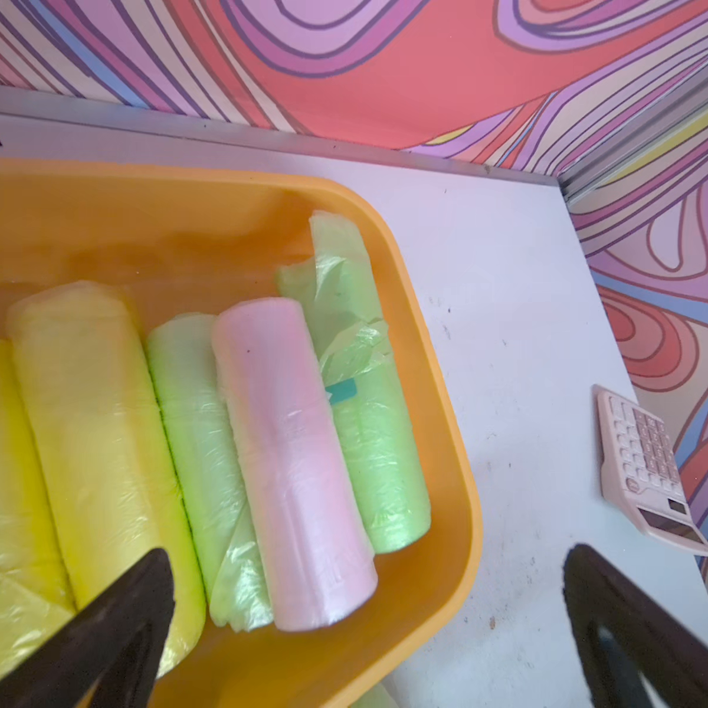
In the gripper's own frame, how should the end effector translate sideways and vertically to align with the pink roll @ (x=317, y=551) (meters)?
Move the gripper 0.020 meters to the left and 0.060 meters down.
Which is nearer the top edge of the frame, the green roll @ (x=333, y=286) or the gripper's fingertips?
The green roll @ (x=333, y=286) is nearer the top of the frame than the gripper's fingertips.
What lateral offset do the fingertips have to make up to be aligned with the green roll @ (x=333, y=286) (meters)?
Close to 0.016 meters to the left.
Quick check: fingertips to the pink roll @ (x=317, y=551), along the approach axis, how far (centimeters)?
The pink roll @ (x=317, y=551) is 5.1 centimeters ahead.
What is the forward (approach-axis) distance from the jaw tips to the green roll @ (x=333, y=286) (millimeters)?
Around 136 millimeters forward.
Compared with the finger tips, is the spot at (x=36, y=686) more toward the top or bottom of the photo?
The spot at (x=36, y=686) is closer to the bottom edge than the finger tips.
